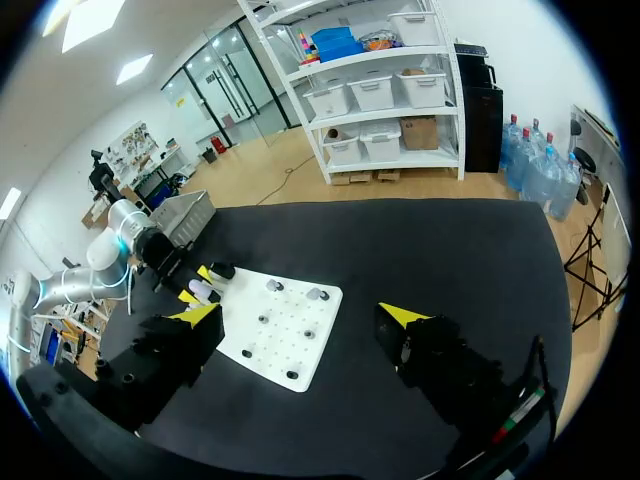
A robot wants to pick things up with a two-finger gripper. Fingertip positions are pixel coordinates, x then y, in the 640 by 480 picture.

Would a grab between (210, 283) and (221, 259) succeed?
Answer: No

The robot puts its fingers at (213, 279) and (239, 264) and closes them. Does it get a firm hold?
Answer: No

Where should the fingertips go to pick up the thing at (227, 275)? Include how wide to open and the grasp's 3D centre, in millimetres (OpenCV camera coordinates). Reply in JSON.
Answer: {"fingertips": [[225, 284], [236, 263]], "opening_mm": 50, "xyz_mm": [-147, 79, 389]}

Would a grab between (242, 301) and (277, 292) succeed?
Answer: No

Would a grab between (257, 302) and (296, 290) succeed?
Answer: No

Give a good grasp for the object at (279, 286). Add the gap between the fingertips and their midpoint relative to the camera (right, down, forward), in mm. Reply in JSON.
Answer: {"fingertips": [[267, 299], [286, 277]], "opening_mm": 46, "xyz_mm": [-48, 87, 327]}

